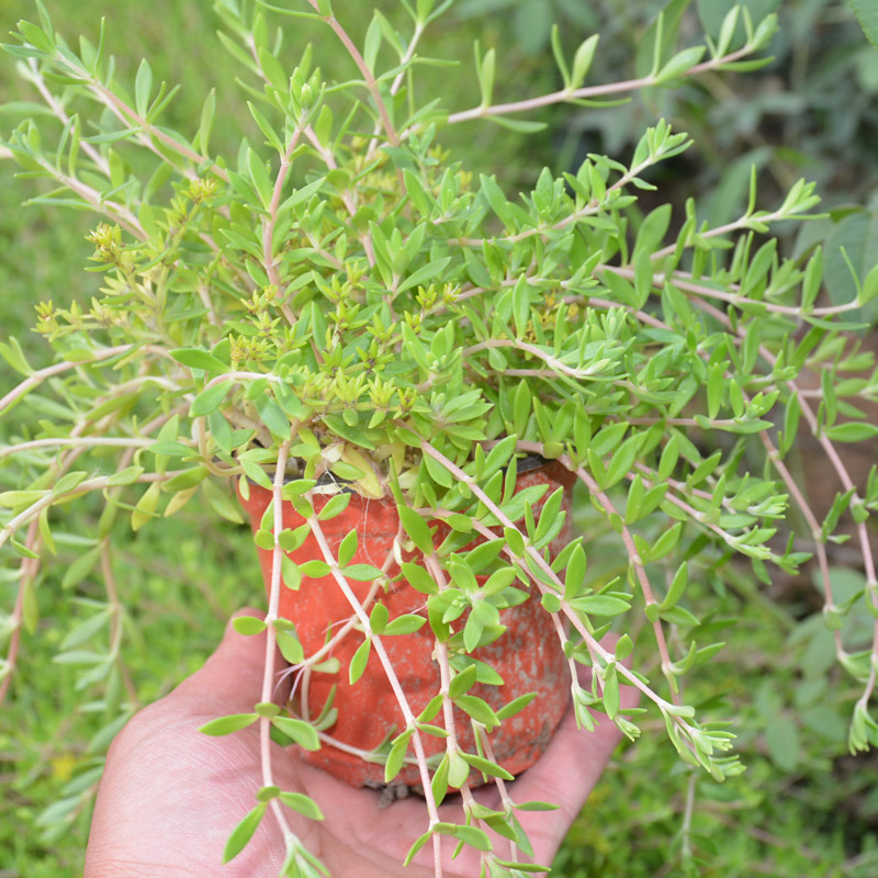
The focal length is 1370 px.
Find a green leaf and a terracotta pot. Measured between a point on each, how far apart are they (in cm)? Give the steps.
Green leaf: at (244, 832), depth ≈ 37.4 cm
Terracotta pot: at (415, 649), depth ≈ 45.5 cm
Difference across the image ≈ 5.9 cm
Depth difference = 45.5 − 37.4 = 8.1 cm
Distance = √(difference across the image² + depth difference²) = √(5.9² + 8.1²) = 10.0 cm
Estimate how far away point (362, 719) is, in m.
0.48
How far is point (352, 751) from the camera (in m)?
0.47
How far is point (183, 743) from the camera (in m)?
0.47
